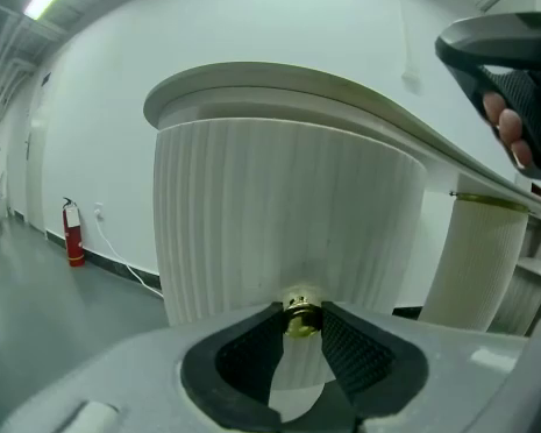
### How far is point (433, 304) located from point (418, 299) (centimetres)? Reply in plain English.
The segment joining point (433, 304) and point (418, 299) has a length of 39.0 cm.

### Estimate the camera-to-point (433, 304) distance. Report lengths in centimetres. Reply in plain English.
The estimated depth of point (433, 304) from the camera is 43.6 cm.

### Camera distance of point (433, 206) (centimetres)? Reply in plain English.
From where the picture was taken, point (433, 206) is about 61.7 cm away.

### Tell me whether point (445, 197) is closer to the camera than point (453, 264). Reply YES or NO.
NO.

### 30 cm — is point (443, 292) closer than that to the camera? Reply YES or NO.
NO.

